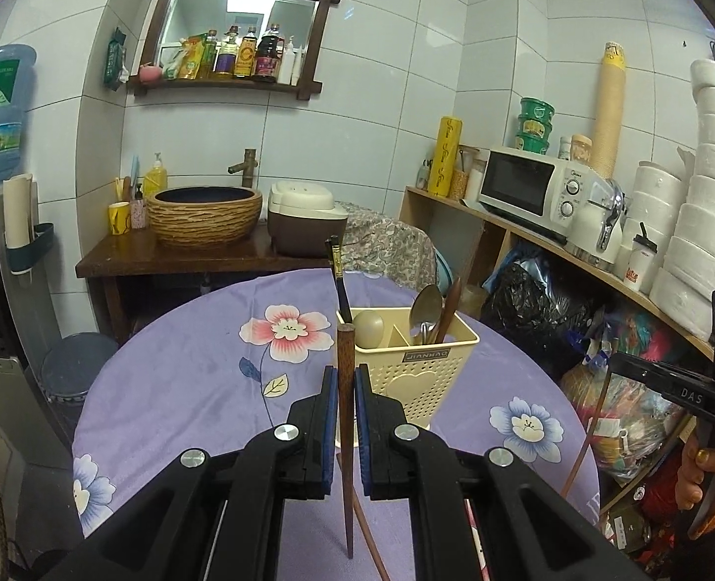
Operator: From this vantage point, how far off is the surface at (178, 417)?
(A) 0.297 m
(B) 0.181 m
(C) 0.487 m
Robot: A
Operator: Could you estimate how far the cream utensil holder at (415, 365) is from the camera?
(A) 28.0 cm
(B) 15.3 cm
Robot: A
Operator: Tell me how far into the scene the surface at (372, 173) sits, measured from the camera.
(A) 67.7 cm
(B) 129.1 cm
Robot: B
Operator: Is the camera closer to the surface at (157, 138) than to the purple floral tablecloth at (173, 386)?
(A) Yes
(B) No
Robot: B
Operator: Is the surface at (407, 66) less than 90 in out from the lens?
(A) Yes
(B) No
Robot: A
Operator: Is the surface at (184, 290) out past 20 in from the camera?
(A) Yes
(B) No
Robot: A
